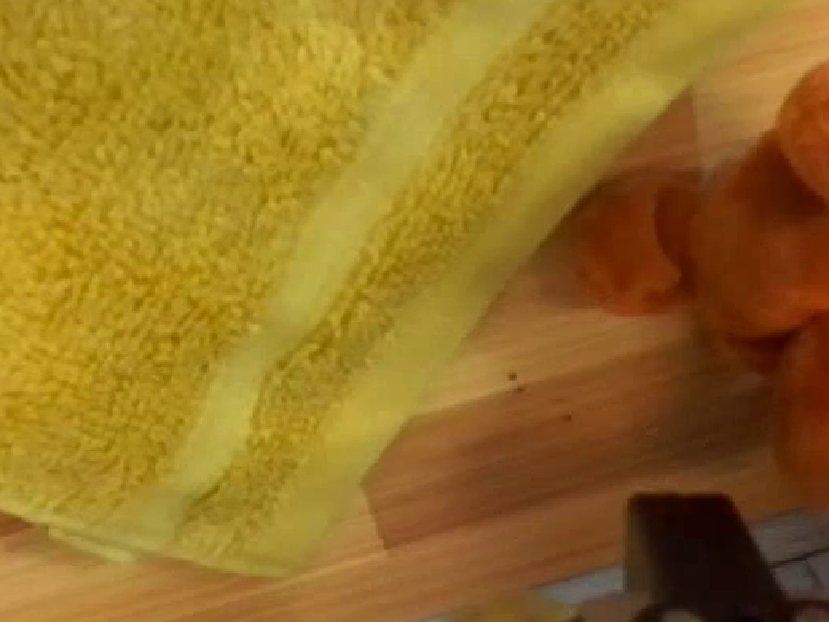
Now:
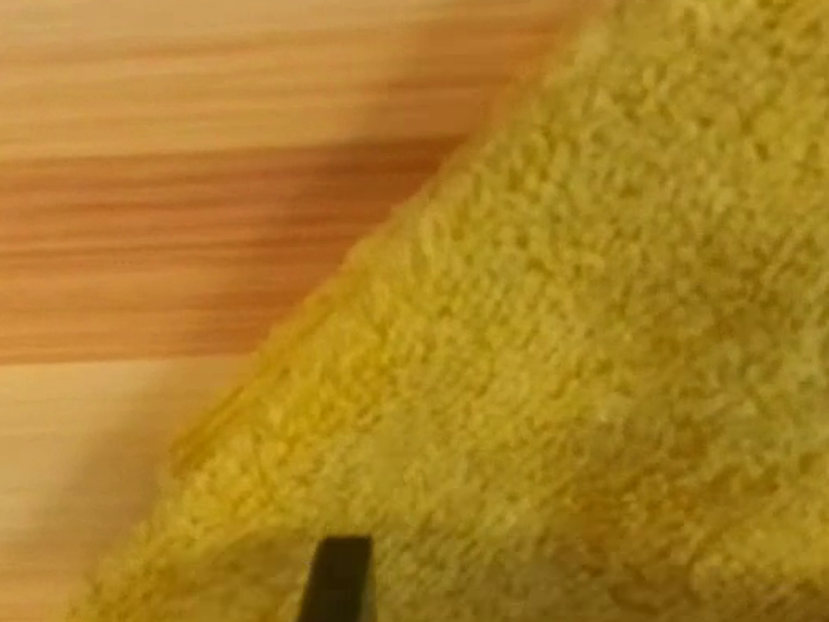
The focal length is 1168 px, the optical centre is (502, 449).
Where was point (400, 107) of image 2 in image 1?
out of view
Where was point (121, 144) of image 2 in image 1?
out of view
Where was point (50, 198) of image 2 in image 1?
out of view
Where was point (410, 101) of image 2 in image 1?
out of view
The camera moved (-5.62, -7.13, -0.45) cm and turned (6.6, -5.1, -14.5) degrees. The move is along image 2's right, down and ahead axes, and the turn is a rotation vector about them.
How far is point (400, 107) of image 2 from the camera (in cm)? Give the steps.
Match in image 1: out of view, so can't triangulate
Depth by eye ≈ 15.7 cm
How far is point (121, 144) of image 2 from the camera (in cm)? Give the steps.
Match in image 1: out of view, so can't triangulate
Depth by eye ≈ 16.1 cm
